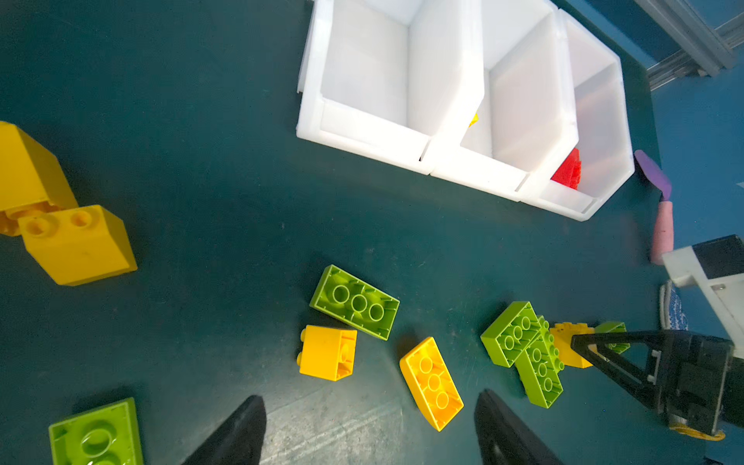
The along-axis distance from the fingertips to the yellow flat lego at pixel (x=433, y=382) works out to 9.2 centimeters.
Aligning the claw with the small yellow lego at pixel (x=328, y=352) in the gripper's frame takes 2.5 centimeters to the left and 5.0 centimeters down.
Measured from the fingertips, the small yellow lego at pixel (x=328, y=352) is 9.1 centimeters away.
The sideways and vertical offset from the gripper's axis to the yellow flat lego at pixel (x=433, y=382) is 5.9 centimeters to the right and 10.3 centimeters down.
